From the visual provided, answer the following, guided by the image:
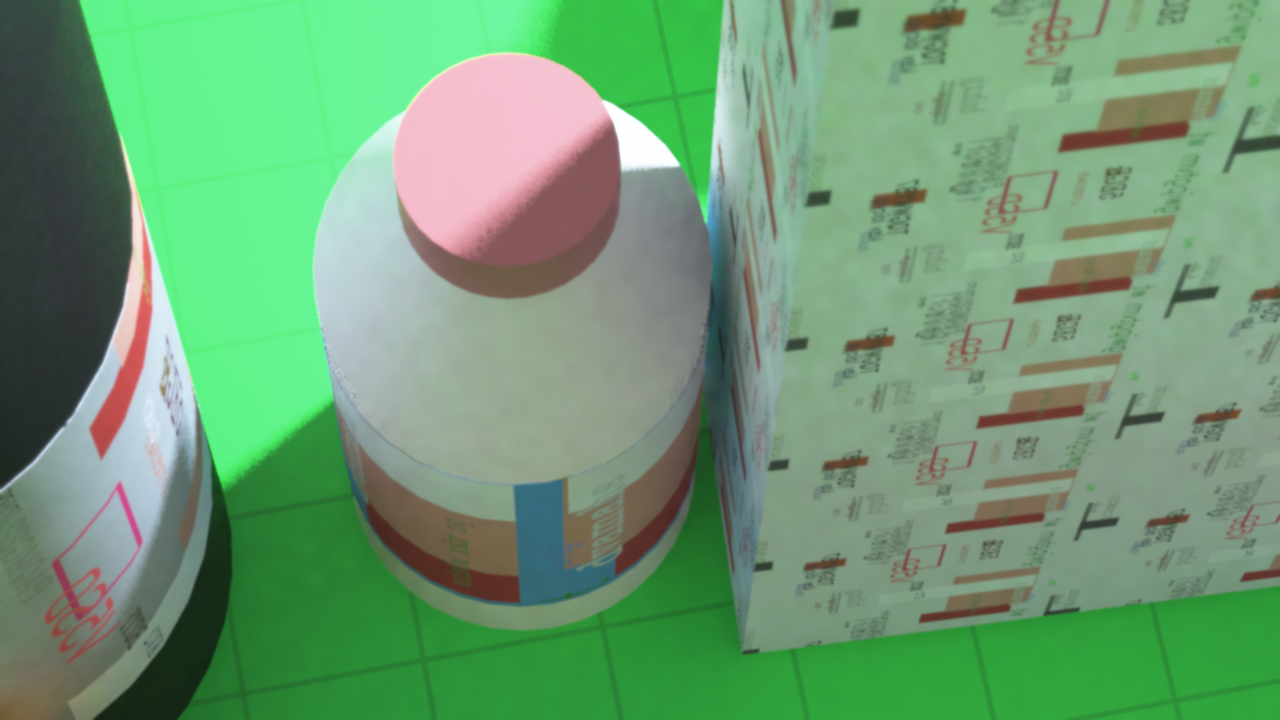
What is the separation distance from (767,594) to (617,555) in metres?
0.025

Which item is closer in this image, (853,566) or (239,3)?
(853,566)

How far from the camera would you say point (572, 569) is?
2.106ft

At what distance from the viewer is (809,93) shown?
0.455 meters

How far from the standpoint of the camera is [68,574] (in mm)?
563

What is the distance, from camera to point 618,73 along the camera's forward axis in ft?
2.305

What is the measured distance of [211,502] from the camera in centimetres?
63.6

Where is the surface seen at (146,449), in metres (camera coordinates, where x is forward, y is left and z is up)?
(0.565, 0.067, -0.012)

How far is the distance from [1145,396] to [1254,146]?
9.3 cm

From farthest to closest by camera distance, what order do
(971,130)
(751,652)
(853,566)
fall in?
(751,652)
(853,566)
(971,130)

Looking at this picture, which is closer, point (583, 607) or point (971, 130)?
point (971, 130)

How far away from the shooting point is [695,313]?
1.922 feet

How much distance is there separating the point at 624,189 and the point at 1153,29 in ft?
0.474

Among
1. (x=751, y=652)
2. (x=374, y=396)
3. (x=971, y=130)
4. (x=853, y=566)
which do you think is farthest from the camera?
(x=751, y=652)

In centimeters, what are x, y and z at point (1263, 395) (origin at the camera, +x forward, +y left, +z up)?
(57.1, -8.5, -0.5)

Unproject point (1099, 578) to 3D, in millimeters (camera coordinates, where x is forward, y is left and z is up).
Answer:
(655, -72, -34)

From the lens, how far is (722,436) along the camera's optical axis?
0.653 meters

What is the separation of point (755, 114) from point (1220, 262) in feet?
0.199

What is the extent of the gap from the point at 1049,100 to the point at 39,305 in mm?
120

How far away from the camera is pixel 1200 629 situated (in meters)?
0.674

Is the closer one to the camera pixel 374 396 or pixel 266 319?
pixel 374 396

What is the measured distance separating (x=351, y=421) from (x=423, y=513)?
0.067 ft

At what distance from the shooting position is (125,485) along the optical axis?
0.562 meters
